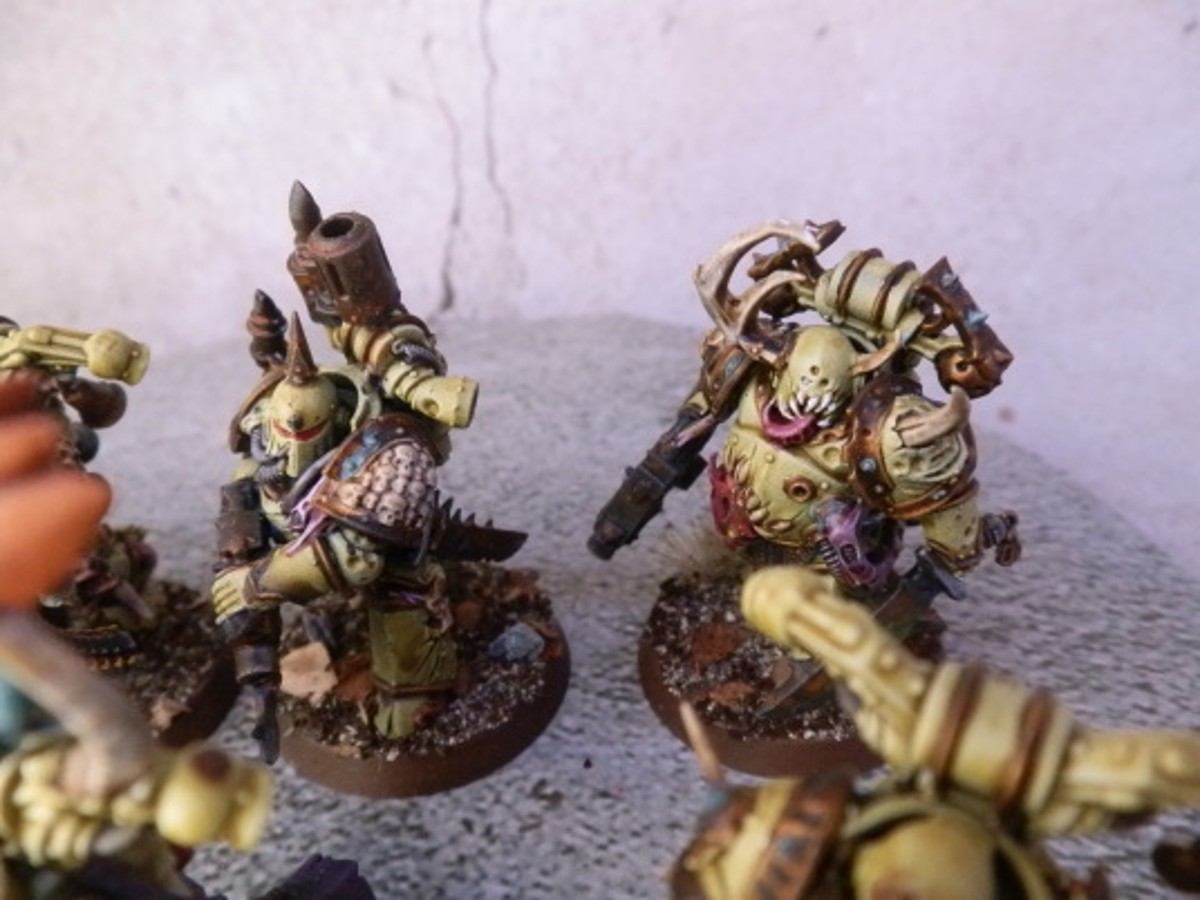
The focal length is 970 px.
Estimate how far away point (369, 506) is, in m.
0.06
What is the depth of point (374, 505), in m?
0.06
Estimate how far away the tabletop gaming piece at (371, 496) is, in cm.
7.3
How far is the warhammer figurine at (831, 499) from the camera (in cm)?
7.2
